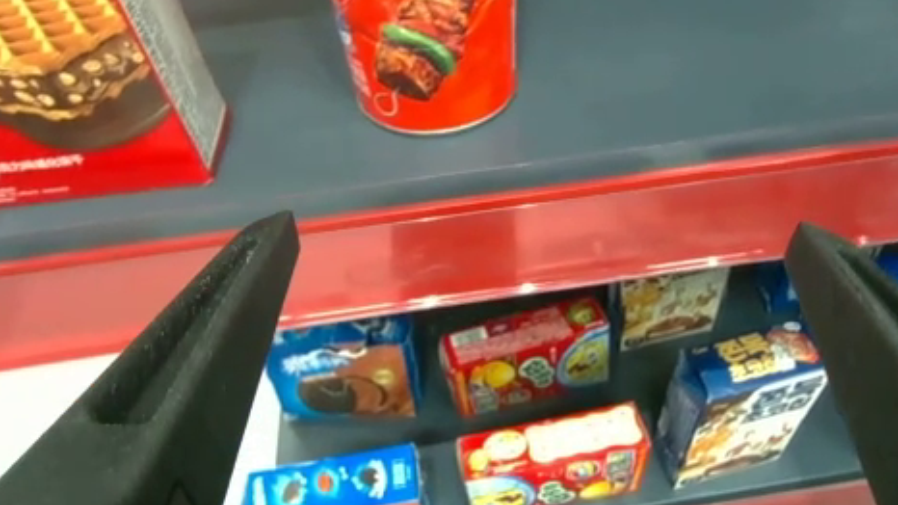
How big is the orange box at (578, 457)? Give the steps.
Real size ≈ 14.9 cm
Endpoints: (464, 481), (649, 443)
Apparent size = √((649 - 464)² + (481 - 443)²) = 189 px
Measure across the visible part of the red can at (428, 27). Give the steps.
Real size ≈ 6.3 cm
Endpoints: (340, 27), (513, 27)
Apparent size = 513 - 340 = 173 px
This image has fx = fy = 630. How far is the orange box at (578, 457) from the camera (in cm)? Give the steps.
Depth = focal length · real size / apparent size = 630 · 14.9 / 189 = 49.7 cm
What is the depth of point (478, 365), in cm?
55.2
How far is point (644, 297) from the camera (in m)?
0.56
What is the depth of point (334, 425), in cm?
60.7
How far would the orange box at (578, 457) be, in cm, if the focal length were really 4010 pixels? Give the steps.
Depth = focal length · real size / apparent size = 4010 · 14.9 / 189 = 316.1 cm
